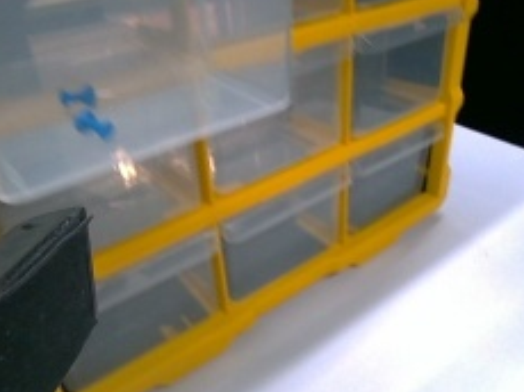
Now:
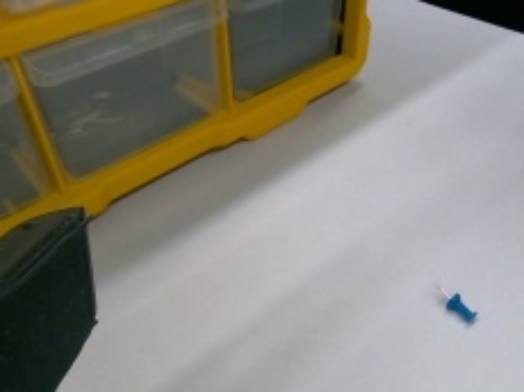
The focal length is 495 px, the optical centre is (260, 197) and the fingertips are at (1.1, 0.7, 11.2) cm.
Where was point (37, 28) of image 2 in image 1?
[233, 203]
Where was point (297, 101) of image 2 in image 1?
[393, 233]
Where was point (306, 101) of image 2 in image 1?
[399, 232]
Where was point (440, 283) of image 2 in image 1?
out of view
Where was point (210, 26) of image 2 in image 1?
[338, 189]
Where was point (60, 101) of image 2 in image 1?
[237, 250]
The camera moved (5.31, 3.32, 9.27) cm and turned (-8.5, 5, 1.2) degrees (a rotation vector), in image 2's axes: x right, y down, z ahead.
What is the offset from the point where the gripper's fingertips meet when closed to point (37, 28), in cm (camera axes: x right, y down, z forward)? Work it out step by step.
Same point in image 1: (233, 203)
Lens distortion: small
Without the rotation = (233, 203) rotated by (8.5, -5, -1.2) degrees = (188, 130)
Parallax in x = 188 - 37 = 151 px
Pixels from centre = 188 - 260 = -72 px
Depth = (focal length × move right - pixels from centre × move ahead) / parallax = (495 × 5.31 - (-72) × 9.27) / 151 = (2628.45 - (-667.44)) / 151 = 3295.89 / 151 = 21.8 cm
Right of the camera = (x - centre x) × depth / focal length = (37 - 260) × 21.8 / 495 = -9.8 cm
Down from the camera = (y - centre y) × depth / focal length = (28 - 197) × 21.8 / 495 = -7.4 cm
From the fingertips = (right, down, depth) - fingertips = (-9.8, -7.4, 21.8) - (1.1, 0.7, 11.2) = (-10.9, -8.1, 10.6) cm
Would the fingertips close on that exact spot? no
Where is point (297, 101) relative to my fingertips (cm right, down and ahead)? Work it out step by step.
Same point in image 1: (393, 233)
Lens distortion: small
Without the rotation = (393, 233) rotated by (8.5, -5, -1.2) degrees = (348, 157)
Parallax in y = 157 - 101 = 56 px
Pixels from centre = 157 - 197 = -40 px
Depth = (focal length × move down - pixels from centre × move ahead) / parallax = (495 × 3.32 - (-40) × 9.27) / 56 = (1643.4 - (-370.8)) / 56 = 2014.2 / 56 = 36.0 cm
Right of the camera = (x - centre x) × depth / focal length = (297 - 260) × 36.0 / 495 = 2.7 cm
Down from the camera = (y - centre y) × depth / focal length = (101 - 197) × 36.0 / 495 = -7.0 cm
From the fingertips = (right, down, depth) - fingertips = (2.7, -7.0, 36.0) - (1.1, 0.7, 11.2) = (1.6, -7.7, 24.8) cm
Would the fingertips close on that exact spot? no
